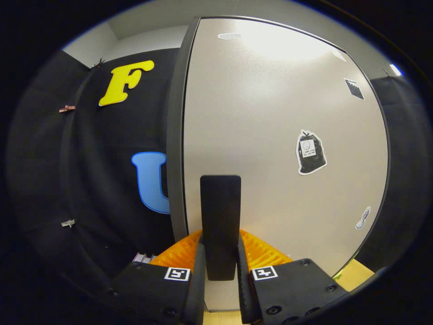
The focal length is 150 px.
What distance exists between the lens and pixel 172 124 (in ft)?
0.440

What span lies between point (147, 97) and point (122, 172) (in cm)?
39.2

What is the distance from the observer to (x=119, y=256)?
1.701ft

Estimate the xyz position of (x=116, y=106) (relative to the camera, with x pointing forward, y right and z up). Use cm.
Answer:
(52.5, -46.5, 30.2)

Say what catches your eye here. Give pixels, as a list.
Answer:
- cabinet door [281,117]

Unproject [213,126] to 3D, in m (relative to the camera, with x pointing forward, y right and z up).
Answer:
(0.139, -0.003, 0.039)

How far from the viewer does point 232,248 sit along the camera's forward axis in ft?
0.342

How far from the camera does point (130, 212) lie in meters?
0.543

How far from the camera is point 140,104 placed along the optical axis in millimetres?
545

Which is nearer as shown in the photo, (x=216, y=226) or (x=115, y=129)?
(x=216, y=226)

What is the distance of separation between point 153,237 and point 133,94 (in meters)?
0.764

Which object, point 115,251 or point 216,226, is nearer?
point 216,226

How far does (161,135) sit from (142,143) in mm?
90

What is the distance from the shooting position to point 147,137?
555 mm

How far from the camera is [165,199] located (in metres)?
0.560

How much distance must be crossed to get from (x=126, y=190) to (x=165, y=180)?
0.193 m

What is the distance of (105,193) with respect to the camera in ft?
1.708

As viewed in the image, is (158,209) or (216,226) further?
(158,209)
